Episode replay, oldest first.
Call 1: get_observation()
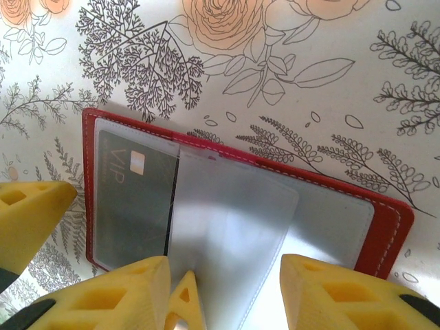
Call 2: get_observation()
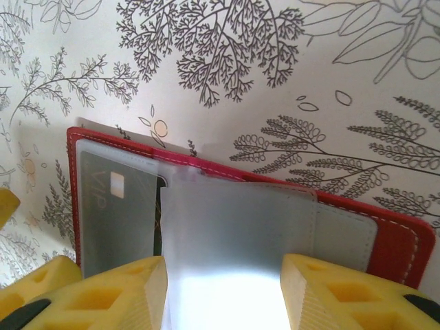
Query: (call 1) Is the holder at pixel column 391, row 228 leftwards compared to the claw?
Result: no
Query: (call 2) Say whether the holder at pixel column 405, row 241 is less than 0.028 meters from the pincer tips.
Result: no
